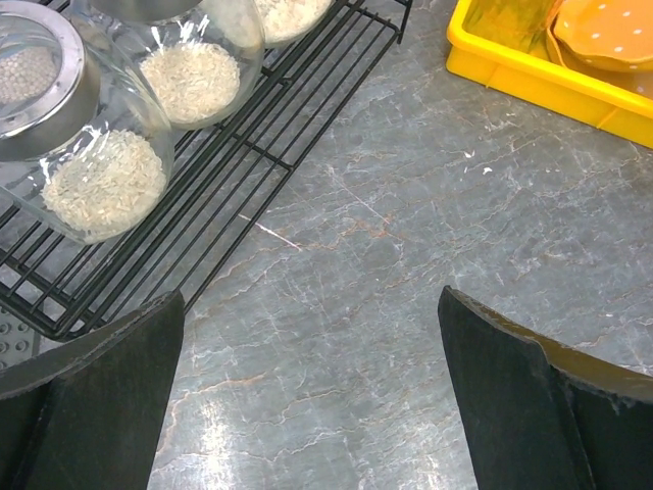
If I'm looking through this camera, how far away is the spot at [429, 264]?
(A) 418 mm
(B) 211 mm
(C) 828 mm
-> (A) 418 mm
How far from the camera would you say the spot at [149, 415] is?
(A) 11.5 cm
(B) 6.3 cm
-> (A) 11.5 cm
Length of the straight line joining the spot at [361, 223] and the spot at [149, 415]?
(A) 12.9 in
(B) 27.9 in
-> (A) 12.9 in
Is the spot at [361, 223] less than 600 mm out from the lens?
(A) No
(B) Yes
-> (B) Yes
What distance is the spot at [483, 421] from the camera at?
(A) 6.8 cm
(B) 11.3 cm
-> (B) 11.3 cm
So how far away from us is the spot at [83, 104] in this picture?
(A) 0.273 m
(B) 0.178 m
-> (B) 0.178 m
